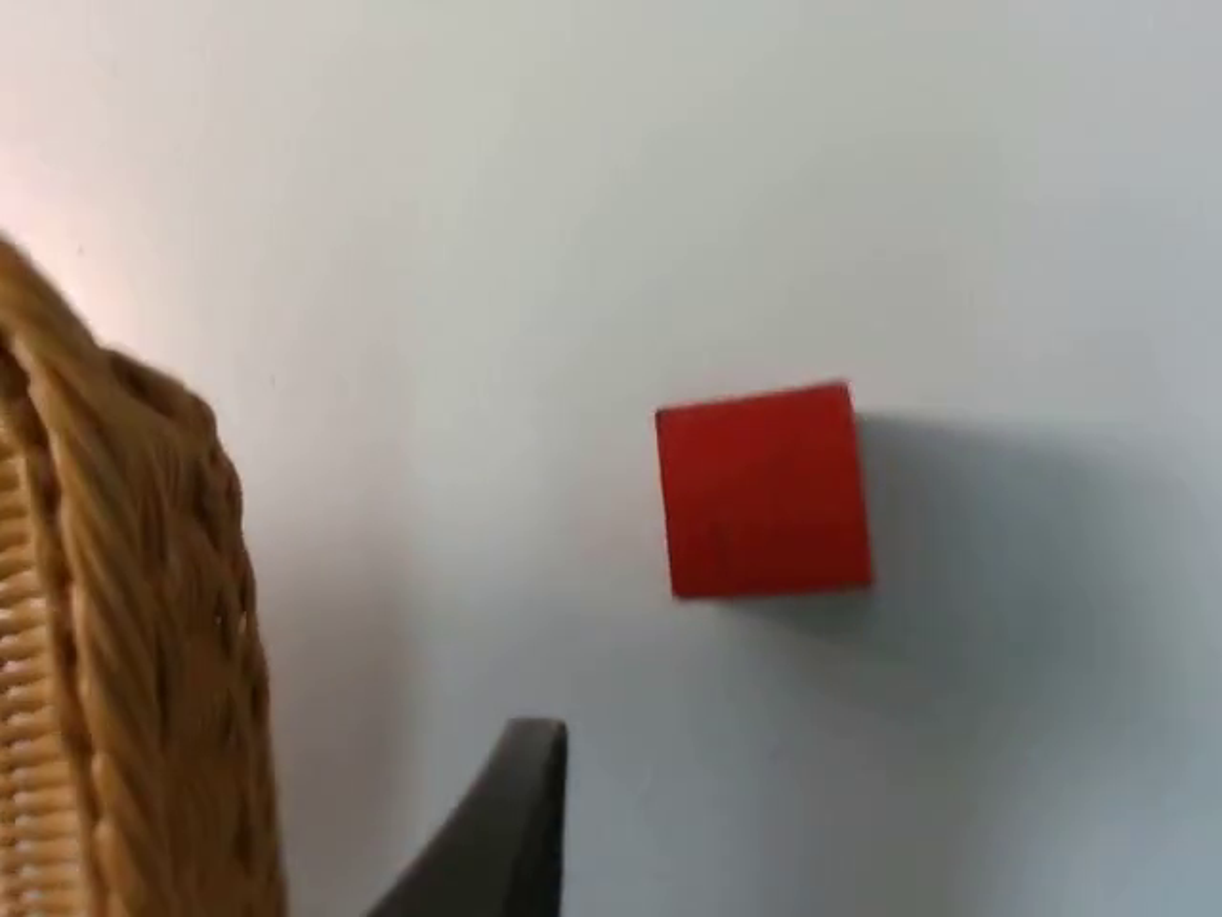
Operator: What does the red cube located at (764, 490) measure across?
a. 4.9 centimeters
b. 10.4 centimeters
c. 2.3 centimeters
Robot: a.
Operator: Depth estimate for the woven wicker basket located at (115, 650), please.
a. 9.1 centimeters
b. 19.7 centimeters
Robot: b.
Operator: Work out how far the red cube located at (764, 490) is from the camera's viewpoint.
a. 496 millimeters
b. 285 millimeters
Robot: b.
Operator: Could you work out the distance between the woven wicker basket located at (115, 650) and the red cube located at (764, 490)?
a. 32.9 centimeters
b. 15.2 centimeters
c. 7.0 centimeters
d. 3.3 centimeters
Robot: b.
